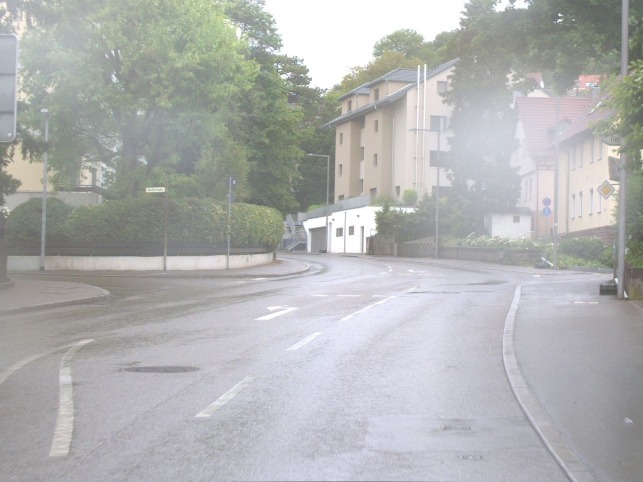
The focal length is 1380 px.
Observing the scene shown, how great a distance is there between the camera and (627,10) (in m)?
35.2

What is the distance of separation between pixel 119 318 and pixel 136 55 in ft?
79.6

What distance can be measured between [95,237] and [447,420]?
1361 inches

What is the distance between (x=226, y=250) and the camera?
47.1m

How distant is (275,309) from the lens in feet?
83.3

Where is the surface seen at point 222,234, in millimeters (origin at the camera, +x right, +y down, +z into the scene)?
(-3332, -225, 46355)

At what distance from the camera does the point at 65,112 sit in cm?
4579

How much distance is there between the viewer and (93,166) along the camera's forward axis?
157ft

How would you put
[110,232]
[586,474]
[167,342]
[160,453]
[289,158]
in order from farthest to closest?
1. [289,158]
2. [110,232]
3. [167,342]
4. [160,453]
5. [586,474]

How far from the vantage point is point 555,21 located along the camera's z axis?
1423 inches

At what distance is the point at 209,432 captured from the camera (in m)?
10.2

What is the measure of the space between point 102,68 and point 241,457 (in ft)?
125

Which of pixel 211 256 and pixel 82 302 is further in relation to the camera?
pixel 211 256

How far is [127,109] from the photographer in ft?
151

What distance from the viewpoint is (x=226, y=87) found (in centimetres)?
4633

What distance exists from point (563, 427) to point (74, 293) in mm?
19497

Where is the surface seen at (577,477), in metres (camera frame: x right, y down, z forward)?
(1.53, 1.40, 8.21)

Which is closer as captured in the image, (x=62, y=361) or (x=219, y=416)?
(x=219, y=416)

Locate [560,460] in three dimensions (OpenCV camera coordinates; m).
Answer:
(1.55, 1.41, 8.89)

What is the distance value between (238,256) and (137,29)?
27.9 ft

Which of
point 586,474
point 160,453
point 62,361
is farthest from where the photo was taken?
point 62,361

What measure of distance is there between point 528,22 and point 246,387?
83.8 ft

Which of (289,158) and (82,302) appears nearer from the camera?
(82,302)
